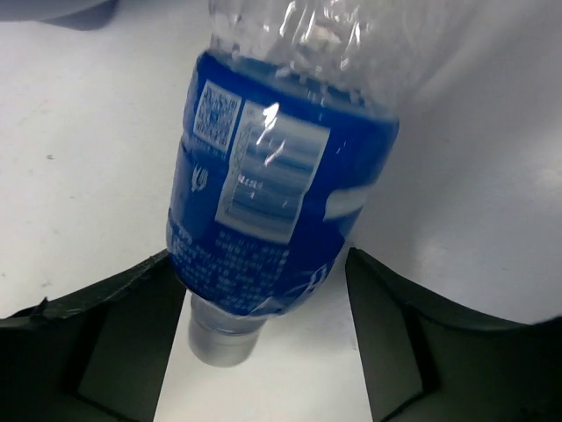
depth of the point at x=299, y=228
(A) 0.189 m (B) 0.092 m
B
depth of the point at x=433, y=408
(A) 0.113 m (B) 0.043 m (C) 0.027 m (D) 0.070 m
D
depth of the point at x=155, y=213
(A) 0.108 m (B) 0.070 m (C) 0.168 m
C
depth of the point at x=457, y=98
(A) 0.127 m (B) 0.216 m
A
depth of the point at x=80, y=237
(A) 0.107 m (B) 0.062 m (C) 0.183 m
C
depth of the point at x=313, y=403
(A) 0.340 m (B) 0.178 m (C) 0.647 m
B
